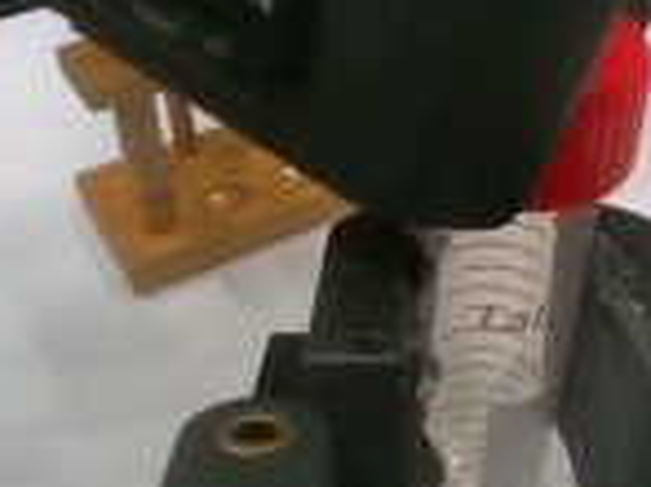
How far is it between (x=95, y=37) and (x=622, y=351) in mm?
49

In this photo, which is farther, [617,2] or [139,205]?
[139,205]

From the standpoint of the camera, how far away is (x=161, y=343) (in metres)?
0.33

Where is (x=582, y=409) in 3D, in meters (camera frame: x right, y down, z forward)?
(0.024, 0.015, 0.088)

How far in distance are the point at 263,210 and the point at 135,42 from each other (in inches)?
11.40

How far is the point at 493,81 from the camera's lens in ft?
0.21

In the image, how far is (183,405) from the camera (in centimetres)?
31.2

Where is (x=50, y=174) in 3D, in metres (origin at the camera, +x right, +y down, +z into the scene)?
(-0.116, -0.029, 0.419)

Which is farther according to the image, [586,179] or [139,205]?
[139,205]

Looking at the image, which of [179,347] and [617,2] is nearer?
[617,2]

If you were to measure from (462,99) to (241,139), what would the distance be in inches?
13.46

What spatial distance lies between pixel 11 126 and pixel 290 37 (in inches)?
16.31

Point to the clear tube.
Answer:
[520, 436]

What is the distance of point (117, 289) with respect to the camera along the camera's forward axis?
35.8cm

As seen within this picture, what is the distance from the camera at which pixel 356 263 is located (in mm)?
84

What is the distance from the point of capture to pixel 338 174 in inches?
2.82

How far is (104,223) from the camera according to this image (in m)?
0.37

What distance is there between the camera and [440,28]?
6.1cm
